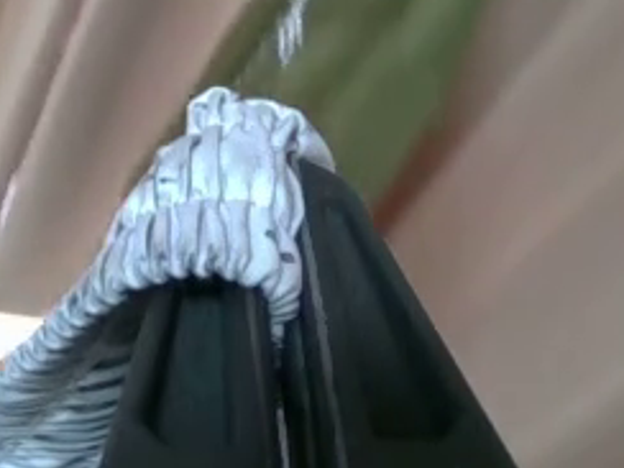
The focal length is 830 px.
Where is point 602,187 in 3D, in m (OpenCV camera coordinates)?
(0.237, -0.038, 0.719)

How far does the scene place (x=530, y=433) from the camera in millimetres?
896

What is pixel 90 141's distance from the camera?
0.898 metres

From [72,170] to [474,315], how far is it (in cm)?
46.3

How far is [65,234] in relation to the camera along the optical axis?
39.06 inches

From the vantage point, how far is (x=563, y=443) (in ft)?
2.918

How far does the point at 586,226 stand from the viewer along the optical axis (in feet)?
2.437

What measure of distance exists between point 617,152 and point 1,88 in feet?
2.013

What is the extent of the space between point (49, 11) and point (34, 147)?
17.9 cm

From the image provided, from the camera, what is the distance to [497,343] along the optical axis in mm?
845

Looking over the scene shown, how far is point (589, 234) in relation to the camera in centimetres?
74.5

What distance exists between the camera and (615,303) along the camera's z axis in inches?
30.64

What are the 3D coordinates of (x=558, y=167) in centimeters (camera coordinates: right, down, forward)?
(20.3, -5.5, 72.2)

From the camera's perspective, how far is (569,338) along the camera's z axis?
0.816m

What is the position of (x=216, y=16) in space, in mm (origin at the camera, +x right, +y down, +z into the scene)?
(-87, -199, 758)
